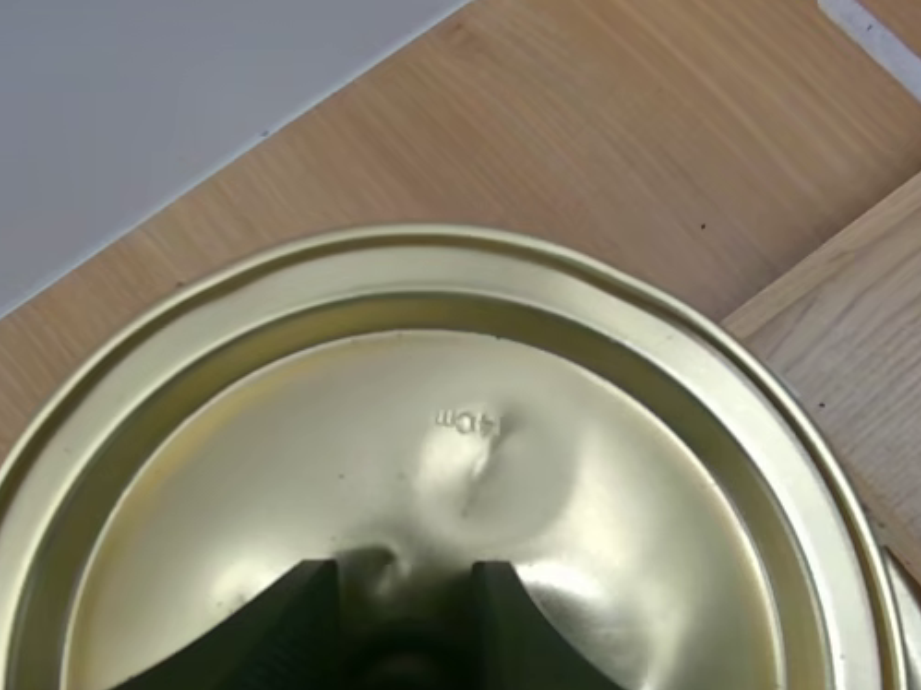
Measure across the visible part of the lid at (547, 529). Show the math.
Actual size ≈ 16.3 cm
Edge pixels: (4, 468), (882, 568)
Size in pixels = √((882 - 4)² + (568 - 468)²) = 884 px
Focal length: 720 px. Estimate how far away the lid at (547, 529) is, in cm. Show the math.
Distance from the camera = focal length × actual size / size in pixels = 720 × 16.3 / 884 = 13.3 cm
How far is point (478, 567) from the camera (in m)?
0.125
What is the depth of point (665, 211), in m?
0.238
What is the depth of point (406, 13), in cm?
25.6
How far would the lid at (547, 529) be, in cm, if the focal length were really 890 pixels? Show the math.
Distance from the camera = focal length × actual size / size in pixels = 890 × 16.3 / 884 = 16.4 cm
